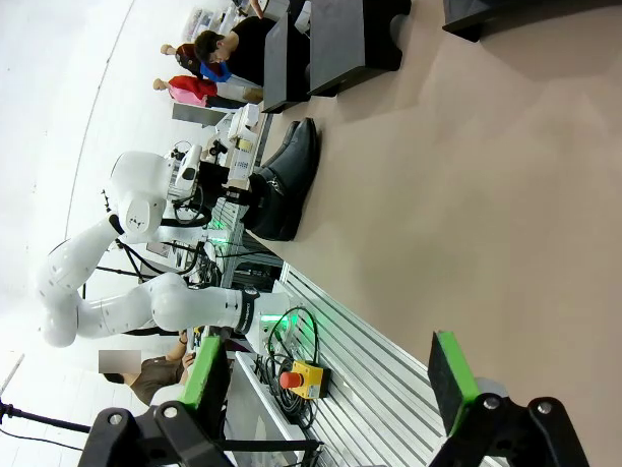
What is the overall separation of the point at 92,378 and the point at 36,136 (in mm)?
3453

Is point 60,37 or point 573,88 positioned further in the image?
point 60,37

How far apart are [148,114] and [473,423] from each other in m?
5.68

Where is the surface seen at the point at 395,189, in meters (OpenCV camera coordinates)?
(0.114, -0.059, 0.484)

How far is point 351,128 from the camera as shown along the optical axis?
2.111 feet

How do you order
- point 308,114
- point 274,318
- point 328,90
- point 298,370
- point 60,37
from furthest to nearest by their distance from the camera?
1. point 60,37
2. point 274,318
3. point 308,114
4. point 298,370
5. point 328,90

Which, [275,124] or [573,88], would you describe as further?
[275,124]

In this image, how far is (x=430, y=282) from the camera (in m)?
0.39

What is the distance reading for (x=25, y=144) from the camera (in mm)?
4069

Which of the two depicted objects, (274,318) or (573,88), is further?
(274,318)

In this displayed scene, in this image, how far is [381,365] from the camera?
0.64 metres

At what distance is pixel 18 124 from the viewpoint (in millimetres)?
3981

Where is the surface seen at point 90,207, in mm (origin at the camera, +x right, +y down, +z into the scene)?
(-3130, -390, 4589)

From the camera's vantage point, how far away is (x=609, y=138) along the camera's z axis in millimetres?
217

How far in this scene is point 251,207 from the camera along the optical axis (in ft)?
2.54

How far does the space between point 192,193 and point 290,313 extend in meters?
0.47

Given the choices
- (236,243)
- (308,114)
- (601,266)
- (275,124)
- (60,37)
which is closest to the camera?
(601,266)

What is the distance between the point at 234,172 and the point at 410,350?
1911mm

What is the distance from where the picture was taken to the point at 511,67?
1.065ft

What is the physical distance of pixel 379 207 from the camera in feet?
1.68

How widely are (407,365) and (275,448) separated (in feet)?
1.01

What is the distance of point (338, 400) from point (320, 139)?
1.839 feet

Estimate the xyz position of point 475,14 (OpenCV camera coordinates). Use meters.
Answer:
(0.165, -0.222, 0.300)
